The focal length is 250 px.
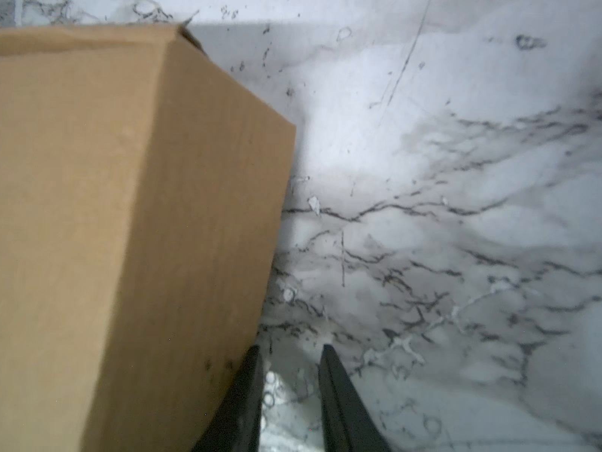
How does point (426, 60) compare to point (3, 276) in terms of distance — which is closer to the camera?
point (3, 276)

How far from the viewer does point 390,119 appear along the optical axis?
0.320 ft

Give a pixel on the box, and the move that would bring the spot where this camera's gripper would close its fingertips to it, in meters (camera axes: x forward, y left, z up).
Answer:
(58,215), offset (-0.039, 0.052, 0.049)

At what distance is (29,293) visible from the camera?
0.187 ft

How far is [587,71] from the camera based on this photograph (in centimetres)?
8.4

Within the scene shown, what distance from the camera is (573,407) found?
8.2cm

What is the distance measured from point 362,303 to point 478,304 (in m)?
0.038

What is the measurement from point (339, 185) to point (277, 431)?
0.313 feet

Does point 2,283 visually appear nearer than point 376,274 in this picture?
Yes

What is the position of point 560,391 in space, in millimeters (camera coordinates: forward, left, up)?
(83, -80, -48)

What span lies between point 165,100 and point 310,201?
0.207ft

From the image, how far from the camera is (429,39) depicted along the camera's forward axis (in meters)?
0.095

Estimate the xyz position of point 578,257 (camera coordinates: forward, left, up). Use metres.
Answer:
(0.083, -0.087, -0.009)

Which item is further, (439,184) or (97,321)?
(439,184)

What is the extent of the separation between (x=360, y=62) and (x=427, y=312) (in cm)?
9.4

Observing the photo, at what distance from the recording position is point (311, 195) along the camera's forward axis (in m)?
0.104

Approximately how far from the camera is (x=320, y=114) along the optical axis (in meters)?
0.105

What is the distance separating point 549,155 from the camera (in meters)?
0.085
